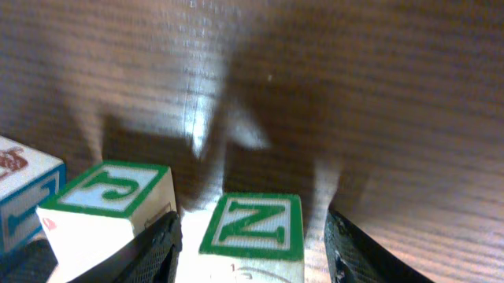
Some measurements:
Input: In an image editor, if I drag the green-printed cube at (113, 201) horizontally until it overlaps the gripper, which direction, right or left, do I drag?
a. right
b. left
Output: a
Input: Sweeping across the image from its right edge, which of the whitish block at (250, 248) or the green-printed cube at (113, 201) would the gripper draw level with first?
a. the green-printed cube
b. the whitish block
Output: b
